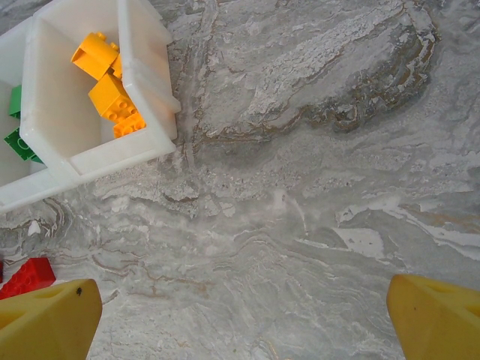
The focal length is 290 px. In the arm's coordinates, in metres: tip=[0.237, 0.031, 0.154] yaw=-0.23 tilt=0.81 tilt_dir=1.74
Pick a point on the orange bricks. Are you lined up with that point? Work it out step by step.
Orange bricks: at (109, 82)
Where the gripper would land if it went straight down: (316, 277)
Offset right in the picture ≈ -0.186 m
Offset up in the picture ≈ 0.192 m
Picture right, in the arm's axes = (cos(yaw), sin(yaw)) = (cos(-0.23), sin(-0.23)) = (0.974, -0.228)
Picture up, in the arm's axes = (-sin(yaw), cos(yaw)) = (0.228, 0.974)
Move = offset right × picture right + offset up × picture up = -0.186 × (0.974, -0.228) + 0.192 × (0.228, 0.974) = (-0.137, 0.229) m
New position = tip + move = (0.237, 0.031) + (-0.137, 0.229) = (0.100, 0.260) m
Length of the move = √((-0.137)² + 0.229²) = 0.267 m
Lined up (within 0.02 m)? 0.267 ≥ 0.02, so no
